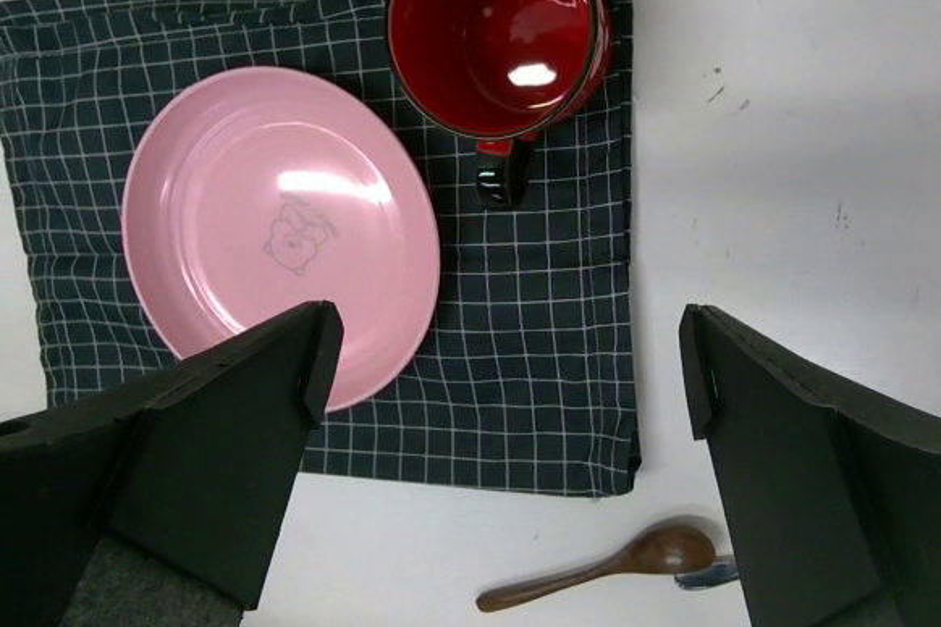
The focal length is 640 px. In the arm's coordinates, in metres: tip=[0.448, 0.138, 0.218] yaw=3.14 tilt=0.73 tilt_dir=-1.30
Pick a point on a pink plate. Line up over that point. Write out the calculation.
Pink plate: at (270, 199)
Going straight down, the gripper lands at: (609, 210)
Offset right in the image ≈ -0.201 m
Offset up in the image ≈ 0.001 m
Image right, in the arm's axes = (cos(yaw), sin(yaw)) = (cos(3.14), sin(3.14)) = (-1.000, 0.002)
Image up, in the arm's axes = (-sin(yaw), cos(yaw)) = (-0.002, -1.000)
Move = offset right × image right + offset up × image up = -0.201 × (-1.000, 0.002) + 0.001 × (-0.002, -1.000) = (0.201, -0.001) m
Goal = tip + move = (0.448, 0.138) + (0.201, -0.001) = (0.649, 0.137) m
Distance to move = √(0.201² + (-0.001)²) = 0.201 m
Lined up to begin with (within 0.02 m)? 0.201 ≥ 0.02, so no
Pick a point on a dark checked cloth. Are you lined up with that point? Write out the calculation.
Dark checked cloth: at (514, 395)
Going straight down, the gripper lands at: (609, 210)
Offset right in the image ≈ -0.053 m
Offset up in the image ≈ -0.110 m
Image right, in the arm's axes = (cos(yaw), sin(yaw)) = (cos(3.14), sin(3.14)) = (-1.000, 0.002)
Image up, in the arm's axes = (-sin(yaw), cos(yaw)) = (-0.002, -1.000)
Move = offset right × image right + offset up × image up = -0.053 × (-1.000, 0.002) + (-0.110) × (-0.002, -1.000) = (0.053, 0.110) m
Goal = tip + move = (0.448, 0.138) + (0.053, 0.110) = (0.501, 0.248) m
Distance to move = √(0.053² + 0.110²) = 0.122 m
Lined up (within 0.02 m)? 0.122 ≥ 0.02, so no
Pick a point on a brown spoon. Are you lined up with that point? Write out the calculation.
Brown spoon: at (670, 548)
Going straight down, the gripper lands at: (609, 210)
Offset right in the image ≈ 0.038 m
Offset up in the image ≈ -0.192 m
Image right, in the arm's axes = (cos(yaw), sin(yaw)) = (cos(3.14), sin(3.14)) = (-1.000, 0.002)
Image up, in the arm's axes = (-sin(yaw), cos(yaw)) = (-0.002, -1.000)
Move = offset right × image right + offset up × image up = 0.038 × (-1.000, 0.002) + (-0.192) × (-0.002, -1.000) = (-0.038, 0.192) m
Goal = tip + move = (0.448, 0.138) + (-0.038, 0.192) = (0.410, 0.330) m
Distance to move = √((-0.038)² + 0.192²) = 0.196 m
Lined up (within 0.02 m)? 0.196 ≥ 0.02, so no
